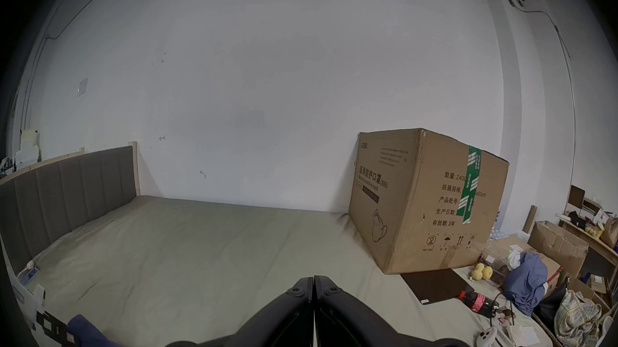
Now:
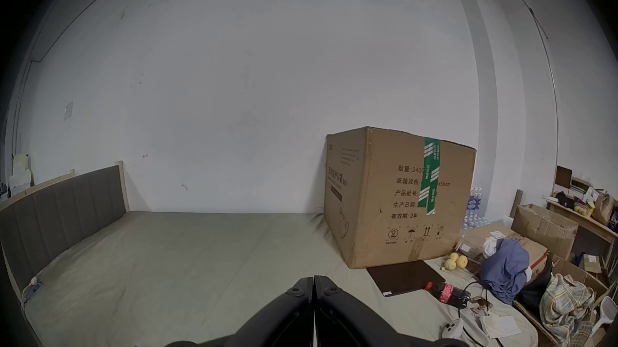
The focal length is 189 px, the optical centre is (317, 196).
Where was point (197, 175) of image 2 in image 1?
[218, 163]
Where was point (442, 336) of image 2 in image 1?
[474, 342]
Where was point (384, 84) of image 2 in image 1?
[418, 87]
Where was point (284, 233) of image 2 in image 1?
[312, 232]
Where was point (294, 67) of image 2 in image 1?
[331, 59]
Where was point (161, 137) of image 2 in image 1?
[181, 120]
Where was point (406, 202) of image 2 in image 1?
[447, 209]
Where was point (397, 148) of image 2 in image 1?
[446, 154]
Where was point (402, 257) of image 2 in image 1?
[434, 265]
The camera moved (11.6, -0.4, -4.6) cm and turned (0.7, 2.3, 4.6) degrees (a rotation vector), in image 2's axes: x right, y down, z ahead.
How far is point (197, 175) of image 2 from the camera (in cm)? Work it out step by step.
Match in image 1: (218, 163)
Lens distortion: too large to triangulate
Estimated depth ≈ 105.5 cm
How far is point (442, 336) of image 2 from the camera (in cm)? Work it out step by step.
Match in image 1: (474, 342)
Lens distortion: too large to triangulate
Estimated depth ≈ 33.6 cm
